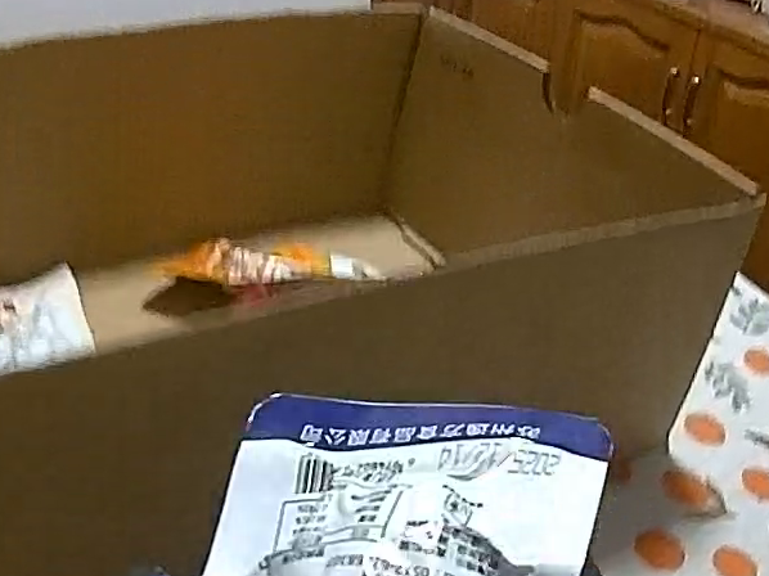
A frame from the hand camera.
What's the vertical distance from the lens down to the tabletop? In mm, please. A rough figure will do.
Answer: 219
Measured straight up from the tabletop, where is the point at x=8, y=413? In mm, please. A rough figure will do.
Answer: 110
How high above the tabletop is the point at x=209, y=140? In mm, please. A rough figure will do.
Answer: 57
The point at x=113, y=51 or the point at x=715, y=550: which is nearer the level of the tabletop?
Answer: point at x=715, y=550
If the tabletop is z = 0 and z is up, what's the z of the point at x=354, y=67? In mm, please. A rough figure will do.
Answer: 87
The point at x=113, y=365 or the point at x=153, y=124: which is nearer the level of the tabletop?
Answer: point at x=153, y=124
